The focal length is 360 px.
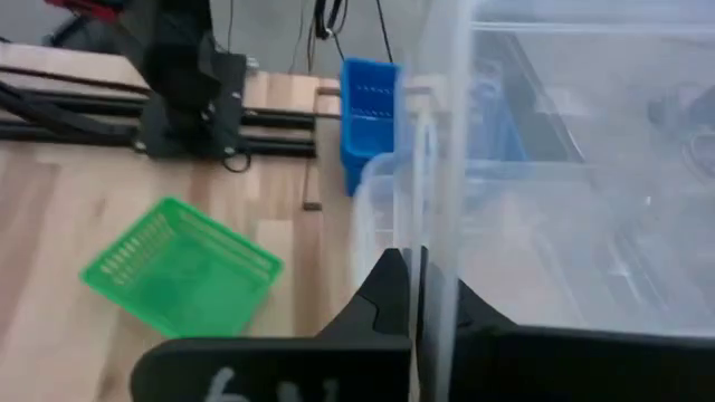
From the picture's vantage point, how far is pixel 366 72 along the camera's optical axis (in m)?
0.33

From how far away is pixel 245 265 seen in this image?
411 millimetres

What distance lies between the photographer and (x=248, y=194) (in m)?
0.48

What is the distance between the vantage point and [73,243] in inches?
15.79

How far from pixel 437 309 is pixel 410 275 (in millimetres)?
20

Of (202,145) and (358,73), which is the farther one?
(202,145)

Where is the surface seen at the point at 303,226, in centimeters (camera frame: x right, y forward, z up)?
(-7.6, 47.3, -3.1)

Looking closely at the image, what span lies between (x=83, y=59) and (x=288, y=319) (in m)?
0.50

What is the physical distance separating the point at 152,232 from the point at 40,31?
5.749ft

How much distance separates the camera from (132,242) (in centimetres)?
37.0

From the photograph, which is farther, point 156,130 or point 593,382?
point 156,130

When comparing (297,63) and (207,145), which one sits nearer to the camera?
(207,145)

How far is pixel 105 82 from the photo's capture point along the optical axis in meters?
0.52

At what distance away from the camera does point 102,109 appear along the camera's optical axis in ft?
1.62

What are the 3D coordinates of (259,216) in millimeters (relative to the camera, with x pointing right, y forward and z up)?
(-131, 468, -18)

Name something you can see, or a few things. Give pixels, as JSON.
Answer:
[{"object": "clear wall", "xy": [559, 168]}]

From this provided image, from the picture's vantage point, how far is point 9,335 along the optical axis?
344 mm

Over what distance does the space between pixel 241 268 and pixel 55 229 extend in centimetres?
21.3
